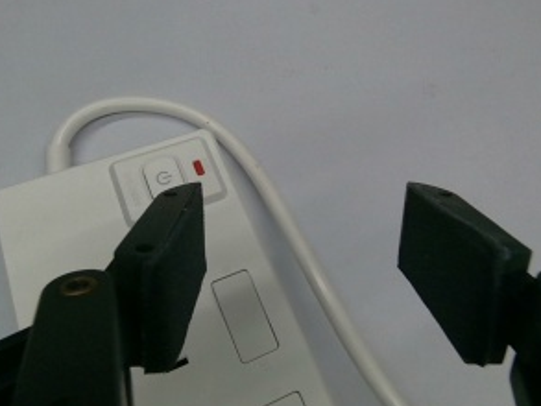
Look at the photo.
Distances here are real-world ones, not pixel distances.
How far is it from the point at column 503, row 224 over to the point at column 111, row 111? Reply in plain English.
Estimated: 0.194 metres.

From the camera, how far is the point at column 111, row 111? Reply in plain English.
Roughly 0.190 metres.

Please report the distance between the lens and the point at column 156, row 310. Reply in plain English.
0.074 metres.

